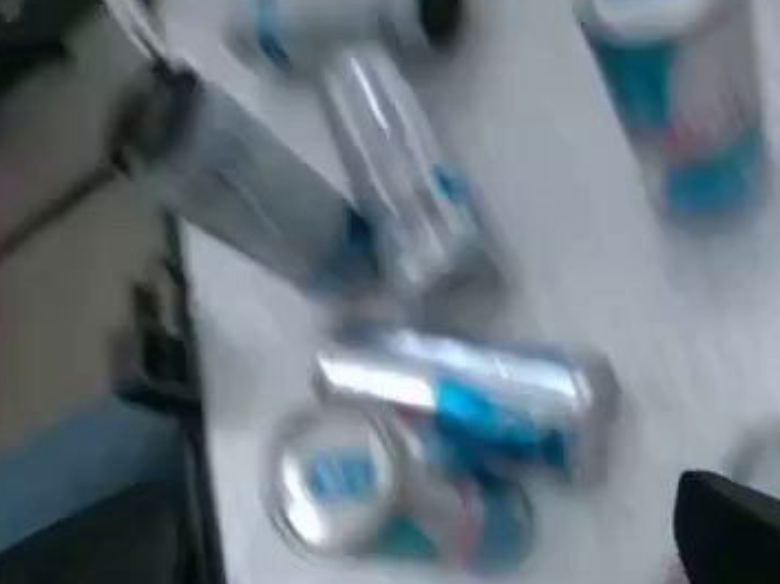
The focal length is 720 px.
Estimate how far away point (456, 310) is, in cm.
36.9
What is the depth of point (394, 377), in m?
0.331
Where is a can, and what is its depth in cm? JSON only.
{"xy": [670, 34], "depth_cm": 21.8}
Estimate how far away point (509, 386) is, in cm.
30.0
